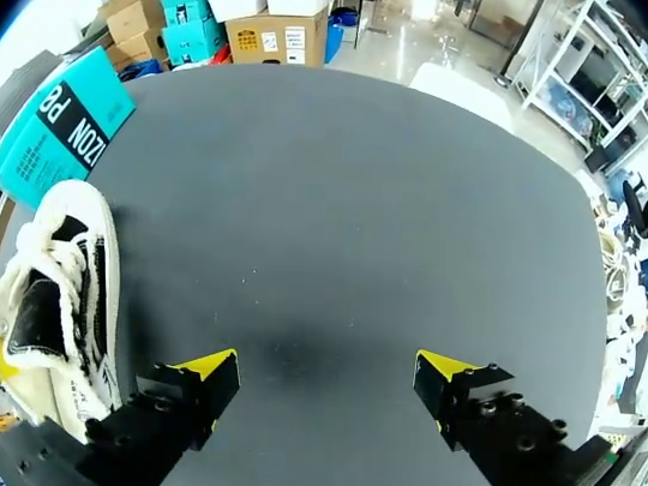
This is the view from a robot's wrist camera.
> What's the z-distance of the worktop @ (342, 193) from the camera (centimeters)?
22.8
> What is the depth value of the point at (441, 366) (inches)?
3.4
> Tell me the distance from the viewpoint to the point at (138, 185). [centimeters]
22.8
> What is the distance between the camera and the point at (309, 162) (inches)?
9.5
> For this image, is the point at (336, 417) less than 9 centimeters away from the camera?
No
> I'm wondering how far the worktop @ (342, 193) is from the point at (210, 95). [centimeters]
25.1
